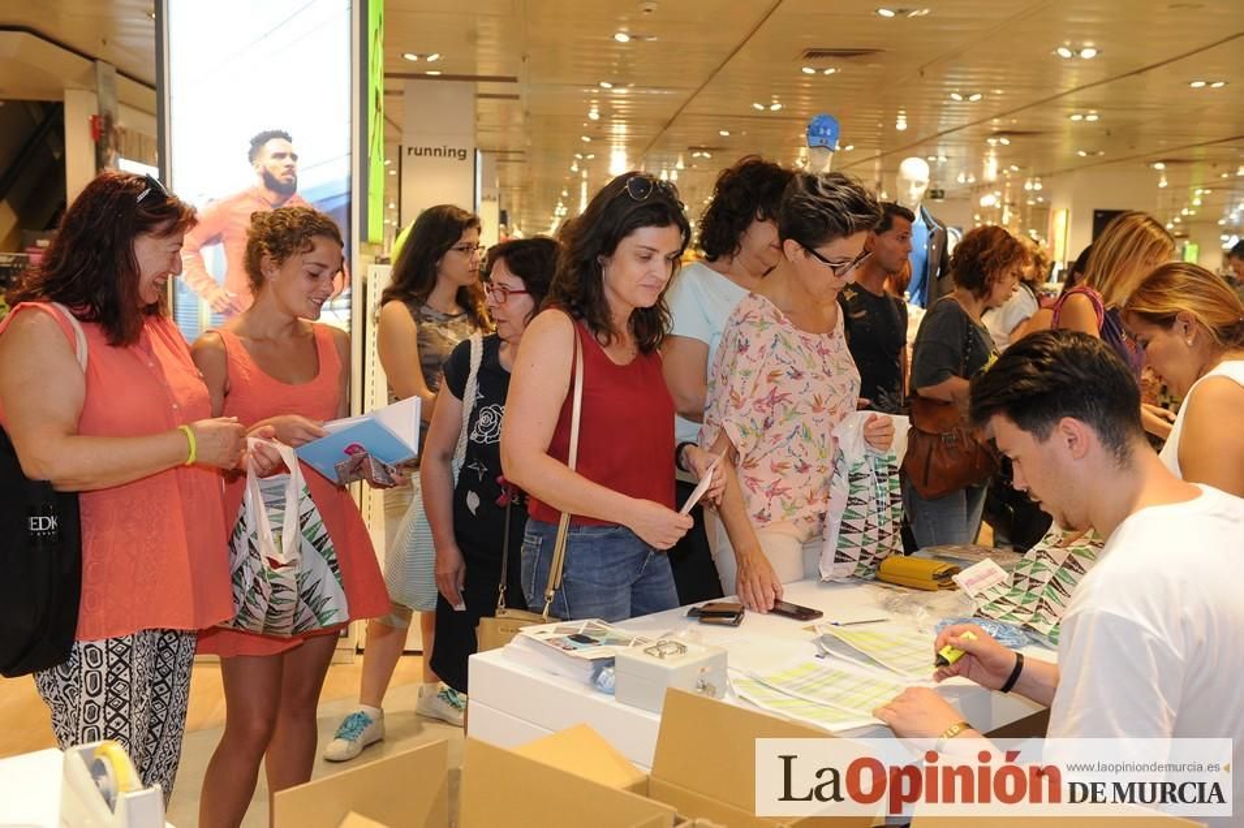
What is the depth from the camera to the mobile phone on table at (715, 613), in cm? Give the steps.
Opposite edges: (687, 610), (744, 615)
Actual size across the line of sight ≈ 11.2 cm
Apparent size = sqrt((744 - 687)^2 + (615 - 610)^2) = 57 px
Focal length ≈ 1160 px
Depth = focal length * actual size / apparent size = 1160 * 11.2 / 57 = 227.9 cm
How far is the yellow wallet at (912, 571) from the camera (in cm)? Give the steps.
Opposite edges: (877, 569), (955, 582)
Actual size across the line of sight ≈ 18.1 cm
Apparent size = sqrt((955 - 877)^2 + (582 - 569)^2) = 79 px
Depth = focal length * actual size / apparent size = 1160 * 18.1 / 79 = 265.8 cm
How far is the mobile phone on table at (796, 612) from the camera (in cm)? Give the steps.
Opposite edges: (773, 605), (821, 617)
Actual size across the line of sight ≈ 10.1 cm
Apparent size = sqrt((821 - 773)^2 + (617 - 605)^2) = 49 px
Depth = focal length * actual size / apparent size = 1160 * 10.1 / 49 = 239.1 cm
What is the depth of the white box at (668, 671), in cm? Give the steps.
Opposite edges: (614, 676), (727, 676)
Actual size across the line of sight ≈ 17.3 cm
Apparent size = 727 - 614 = 113 px
Depth = focal length * actual size / apparent size = 1160 * 17.3 / 113 = 177.6 cm
